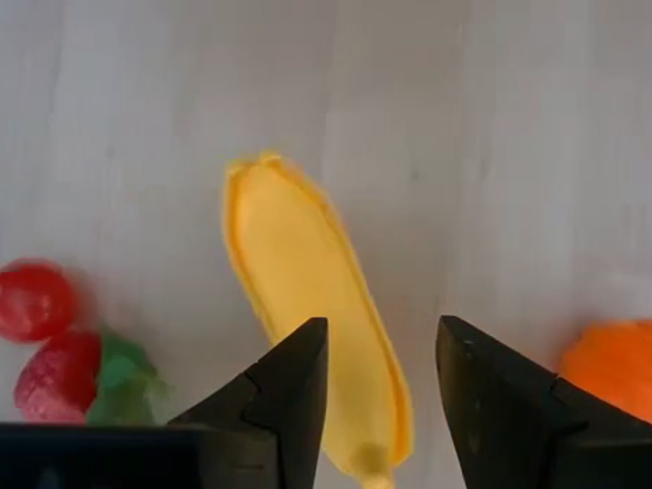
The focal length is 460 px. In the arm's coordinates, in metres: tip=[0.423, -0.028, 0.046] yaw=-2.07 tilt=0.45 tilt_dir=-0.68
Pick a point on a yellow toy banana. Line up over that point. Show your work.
Yellow toy banana: at (295, 267)
Where the gripper would land: (365, 336)
Offset right in the picture ≈ -0.019 m
Offset up in the picture ≈ 0.018 m
Picture right, in the arm's axes = (cos(yaw), sin(yaw)) = (cos(-2.07), sin(-2.07)) = (-0.479, -0.878)
Picture up, in the arm's axes = (-sin(yaw), cos(yaw)) = (0.878, -0.479)
Move = offset right × picture right + offset up × picture up = -0.019 × (-0.479, -0.878) + 0.018 × (0.878, -0.479) = (0.025, 0.008) m
Goal = tip + move = (0.423, -0.028) + (0.025, 0.008) = (0.448, -0.020) m
Length of the move = √(0.025² + 0.008²) = 0.026 m
Already lined up (within 0.02 m)? 0.026 ≥ 0.02, so no
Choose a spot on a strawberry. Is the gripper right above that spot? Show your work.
Strawberry: at (57, 380)
Where the gripper would land: (365, 336)
Offset right in the picture ≈ -0.082 m
Offset up in the picture ≈ -0.012 m
Picture right, in the arm's axes = (cos(yaw), sin(yaw)) = (cos(-2.07), sin(-2.07)) = (-0.479, -0.878)
Picture up, in the arm's axes = (-sin(yaw), cos(yaw)) = (0.878, -0.479)
Move = offset right × picture right + offset up × picture up = -0.082 × (-0.479, -0.878) + (-0.012) × (0.878, -0.479) = (0.029, 0.078) m
Goal = tip + move = (0.423, -0.028) + (0.029, 0.078) = (0.452, 0.050) m
Length of the move = √(0.029² + 0.078²) = 0.083 m
Lined up (within 0.02 m)? 0.083 ≥ 0.02, so no
